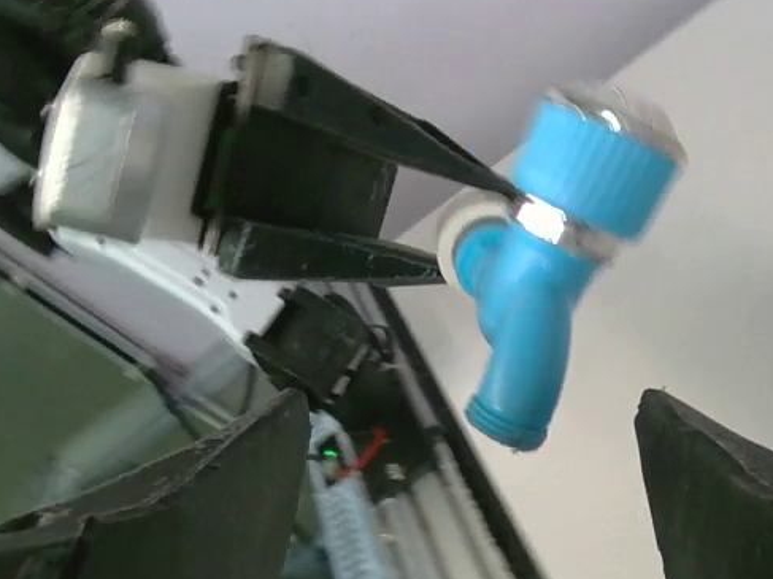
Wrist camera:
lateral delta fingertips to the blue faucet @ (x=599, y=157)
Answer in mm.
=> Right by 30 millimeters
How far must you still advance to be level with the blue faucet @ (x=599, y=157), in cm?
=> 4 centimeters
